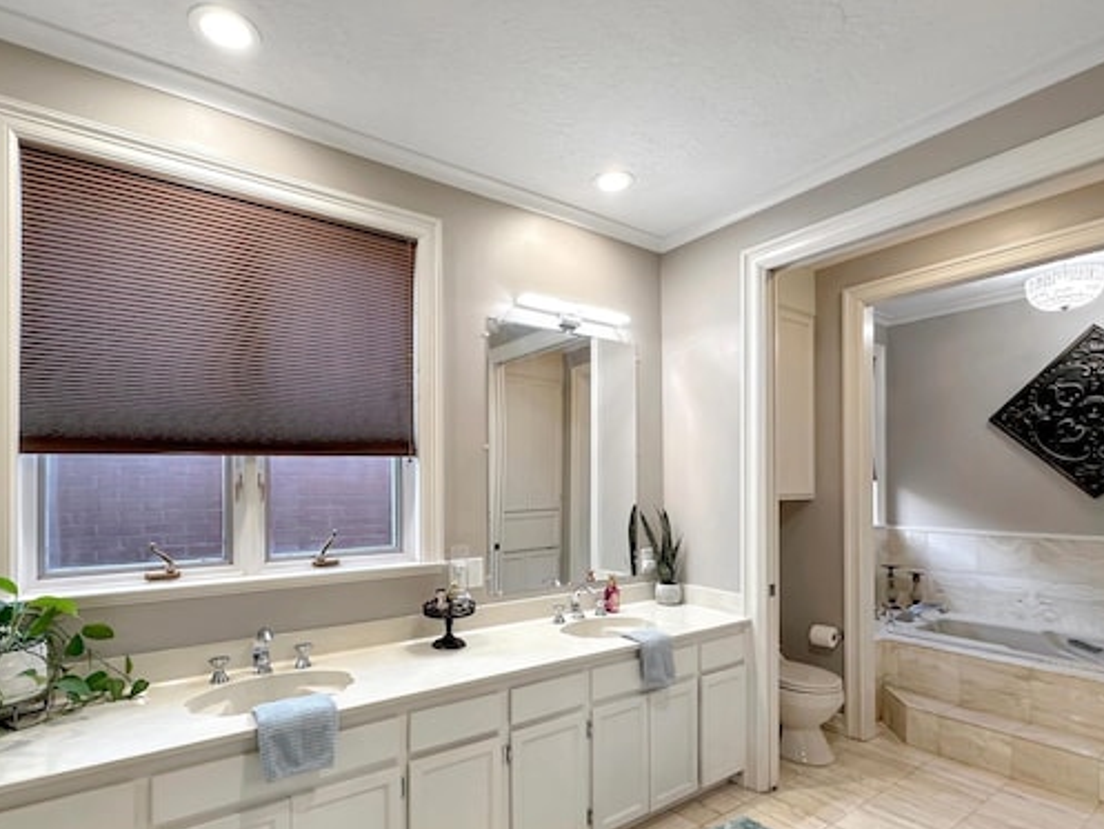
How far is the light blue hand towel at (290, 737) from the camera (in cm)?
149.9
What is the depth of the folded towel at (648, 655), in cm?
228.1
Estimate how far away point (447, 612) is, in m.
2.168
